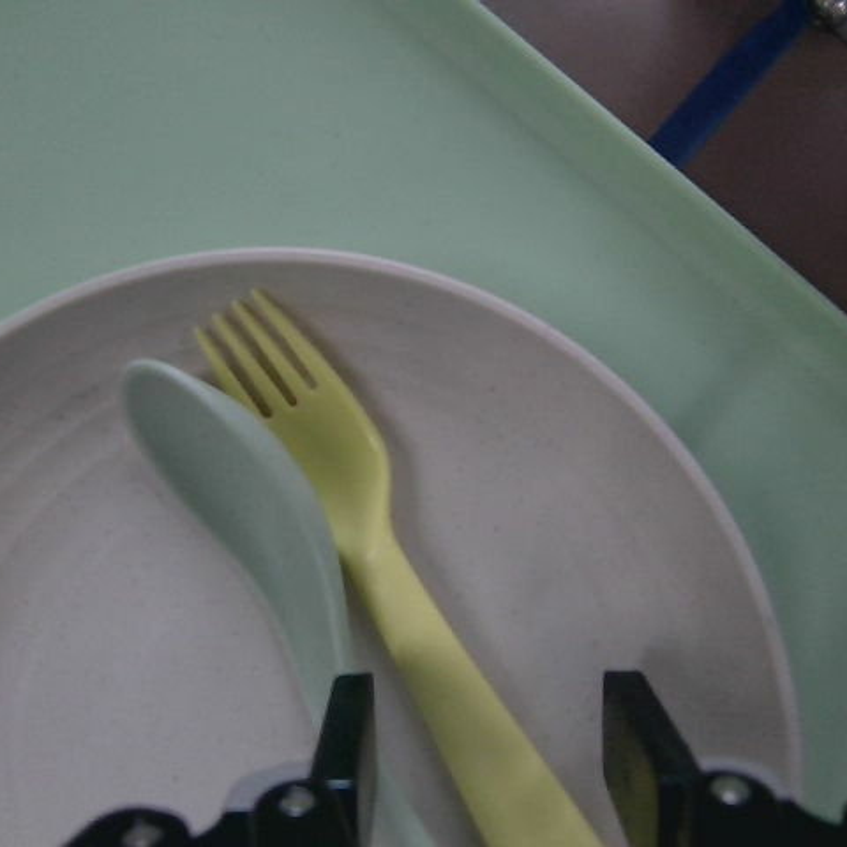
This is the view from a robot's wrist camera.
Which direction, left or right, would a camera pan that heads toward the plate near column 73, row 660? left
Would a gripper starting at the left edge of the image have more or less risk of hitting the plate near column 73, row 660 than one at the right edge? more
